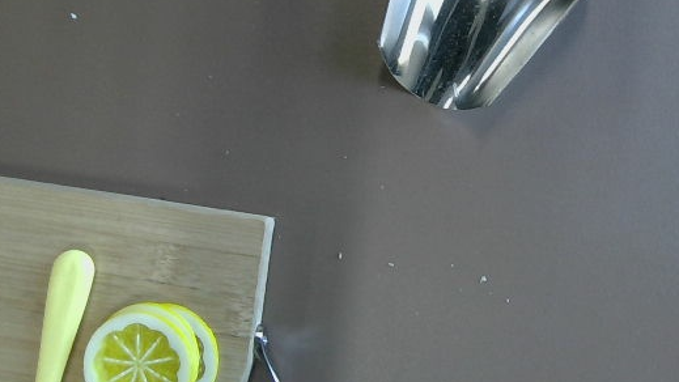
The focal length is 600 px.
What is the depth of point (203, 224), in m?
0.33
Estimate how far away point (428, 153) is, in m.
0.34
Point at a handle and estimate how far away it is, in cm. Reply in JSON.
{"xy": [72, 272], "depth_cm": 32.2}
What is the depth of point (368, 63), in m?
0.34
